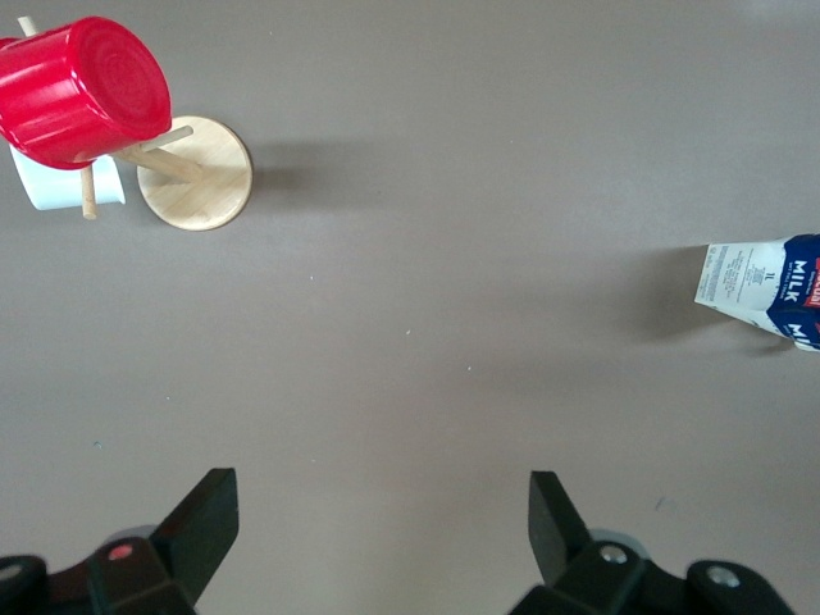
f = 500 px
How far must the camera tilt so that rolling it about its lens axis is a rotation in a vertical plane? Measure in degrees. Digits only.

83

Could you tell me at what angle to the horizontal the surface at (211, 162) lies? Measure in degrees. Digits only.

1

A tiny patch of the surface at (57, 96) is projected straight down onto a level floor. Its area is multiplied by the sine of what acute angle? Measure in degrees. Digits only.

67

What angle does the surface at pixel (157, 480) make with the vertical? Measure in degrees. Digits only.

90

